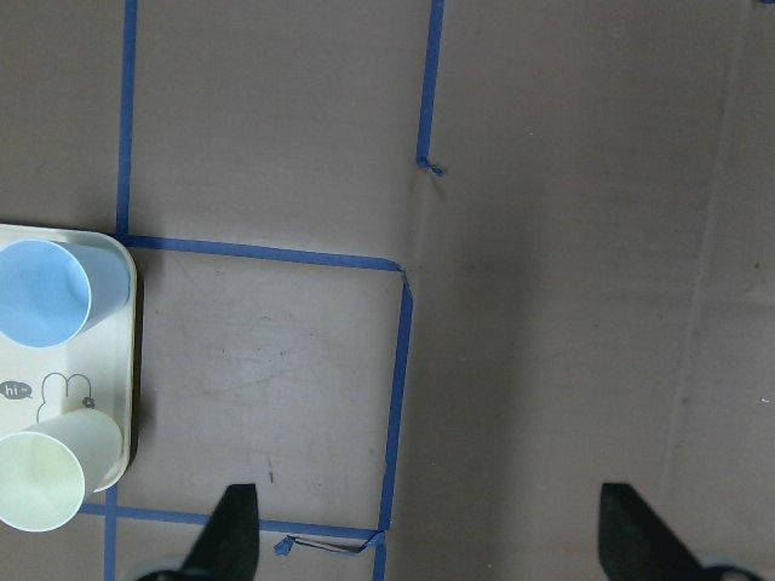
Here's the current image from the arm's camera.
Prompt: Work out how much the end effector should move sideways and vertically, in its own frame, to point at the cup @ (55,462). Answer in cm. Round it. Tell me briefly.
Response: Move 30 centimeters left and 12 centimeters down.

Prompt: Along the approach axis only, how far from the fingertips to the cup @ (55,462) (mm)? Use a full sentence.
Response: The cup @ (55,462) lies ahead of the gripper tips, along the gripper axis, by 301 millimeters.

